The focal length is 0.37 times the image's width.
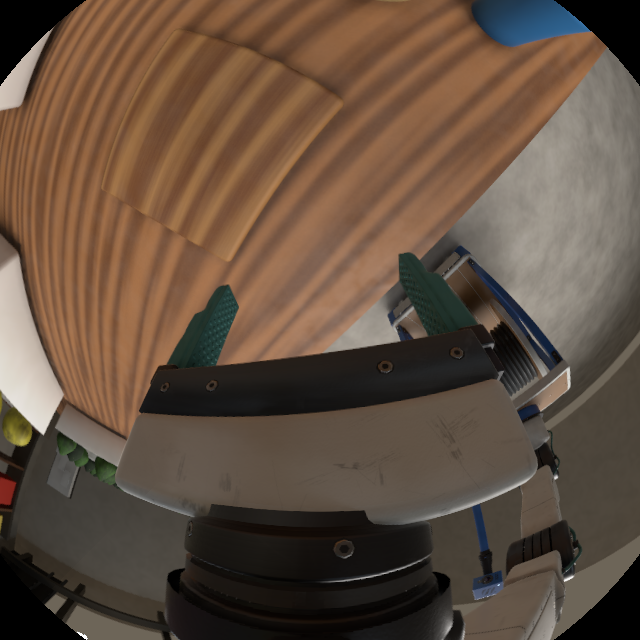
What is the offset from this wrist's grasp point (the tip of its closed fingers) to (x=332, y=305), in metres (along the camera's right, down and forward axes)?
(0.024, 0.002, 0.224)

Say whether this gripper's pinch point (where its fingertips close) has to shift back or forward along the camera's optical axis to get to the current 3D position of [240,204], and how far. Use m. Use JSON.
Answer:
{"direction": "forward", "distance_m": 0.105}

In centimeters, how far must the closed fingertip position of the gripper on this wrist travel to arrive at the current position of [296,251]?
18.2

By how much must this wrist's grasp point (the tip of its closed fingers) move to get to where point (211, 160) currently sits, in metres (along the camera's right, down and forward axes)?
(-0.123, -0.162, 0.066)

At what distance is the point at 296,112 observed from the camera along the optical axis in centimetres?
18.9

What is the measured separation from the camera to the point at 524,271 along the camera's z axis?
1111mm

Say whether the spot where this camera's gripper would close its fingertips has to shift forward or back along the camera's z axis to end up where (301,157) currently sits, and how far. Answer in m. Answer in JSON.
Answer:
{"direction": "forward", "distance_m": 0.087}

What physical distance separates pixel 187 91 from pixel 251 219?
19.5 centimetres

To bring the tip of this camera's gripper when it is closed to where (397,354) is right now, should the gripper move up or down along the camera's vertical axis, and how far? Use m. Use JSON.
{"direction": "down", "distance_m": 0.034}

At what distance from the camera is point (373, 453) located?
4.2 cm

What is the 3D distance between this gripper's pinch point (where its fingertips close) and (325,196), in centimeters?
17.5

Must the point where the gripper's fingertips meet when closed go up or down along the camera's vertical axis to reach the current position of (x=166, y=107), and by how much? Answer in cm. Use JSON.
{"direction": "up", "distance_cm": 23.0}

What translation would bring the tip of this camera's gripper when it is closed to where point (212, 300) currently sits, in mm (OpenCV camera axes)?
(-61, 13, -15)

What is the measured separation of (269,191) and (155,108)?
7.88 inches

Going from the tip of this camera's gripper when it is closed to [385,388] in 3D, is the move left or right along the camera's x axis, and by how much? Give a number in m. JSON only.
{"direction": "right", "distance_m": 0.020}

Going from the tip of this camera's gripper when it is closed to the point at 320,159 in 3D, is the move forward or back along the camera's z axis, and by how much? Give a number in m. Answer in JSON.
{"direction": "forward", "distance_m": 0.089}

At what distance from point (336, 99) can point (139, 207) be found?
287 mm

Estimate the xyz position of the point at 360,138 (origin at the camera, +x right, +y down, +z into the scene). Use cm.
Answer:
(4.8, -21.3, 22.2)

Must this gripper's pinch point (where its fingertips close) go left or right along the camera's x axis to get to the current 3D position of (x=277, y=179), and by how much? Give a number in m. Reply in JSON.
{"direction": "left", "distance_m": 0.045}

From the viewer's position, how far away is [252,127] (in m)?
0.197
